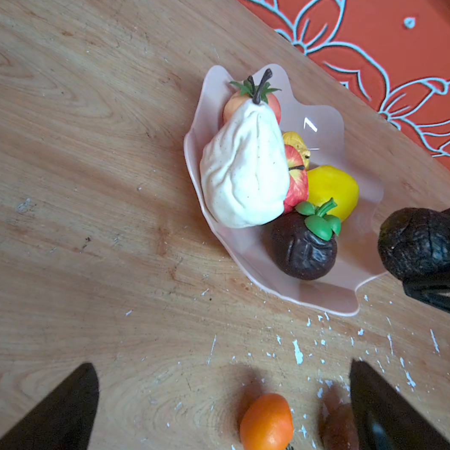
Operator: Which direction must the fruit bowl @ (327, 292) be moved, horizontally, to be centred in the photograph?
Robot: left
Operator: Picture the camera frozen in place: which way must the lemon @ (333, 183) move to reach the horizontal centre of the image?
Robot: left
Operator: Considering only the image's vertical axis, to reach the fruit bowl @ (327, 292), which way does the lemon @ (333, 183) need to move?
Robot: down
